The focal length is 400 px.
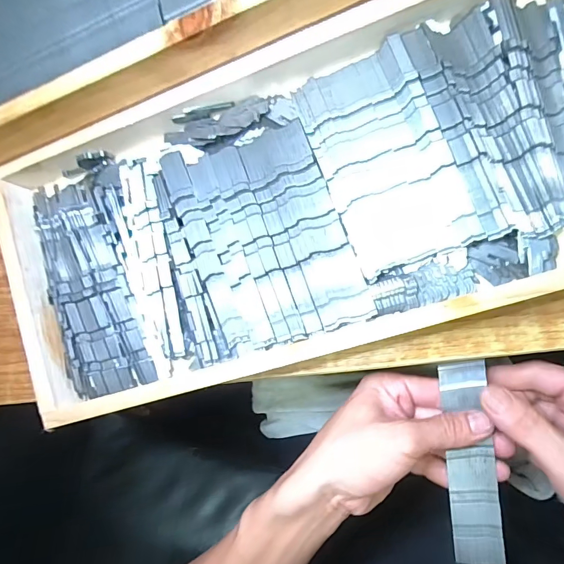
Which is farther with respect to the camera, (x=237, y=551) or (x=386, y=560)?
(x=386, y=560)

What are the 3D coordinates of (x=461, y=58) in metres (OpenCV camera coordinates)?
(0.110, -0.133, 0.246)

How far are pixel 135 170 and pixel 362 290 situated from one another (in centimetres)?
18.7

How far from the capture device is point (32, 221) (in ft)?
1.14

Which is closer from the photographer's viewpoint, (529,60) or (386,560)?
(529,60)

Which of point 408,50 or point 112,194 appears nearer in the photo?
point 408,50

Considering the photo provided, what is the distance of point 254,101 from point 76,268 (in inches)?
7.10

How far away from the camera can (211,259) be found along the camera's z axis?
0.949 feet

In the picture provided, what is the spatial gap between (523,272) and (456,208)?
0.187ft

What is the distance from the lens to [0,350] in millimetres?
365

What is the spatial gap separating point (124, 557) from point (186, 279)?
65.1cm

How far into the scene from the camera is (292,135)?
0.923 feet

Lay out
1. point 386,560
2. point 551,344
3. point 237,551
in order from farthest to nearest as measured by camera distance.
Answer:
point 386,560, point 237,551, point 551,344

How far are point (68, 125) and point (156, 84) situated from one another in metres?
0.07

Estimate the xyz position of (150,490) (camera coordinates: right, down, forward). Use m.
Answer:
(-0.222, 0.363, 0.677)

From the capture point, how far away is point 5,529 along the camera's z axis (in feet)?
2.57

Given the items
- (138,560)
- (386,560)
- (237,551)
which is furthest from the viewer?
(138,560)

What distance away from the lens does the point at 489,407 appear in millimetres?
219

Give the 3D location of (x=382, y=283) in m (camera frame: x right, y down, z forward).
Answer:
(0.067, 0.002, 0.251)

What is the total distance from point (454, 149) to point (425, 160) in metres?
0.02

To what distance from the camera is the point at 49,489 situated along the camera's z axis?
0.85 m

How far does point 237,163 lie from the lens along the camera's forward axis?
291 millimetres

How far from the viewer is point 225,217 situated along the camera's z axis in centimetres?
29.0
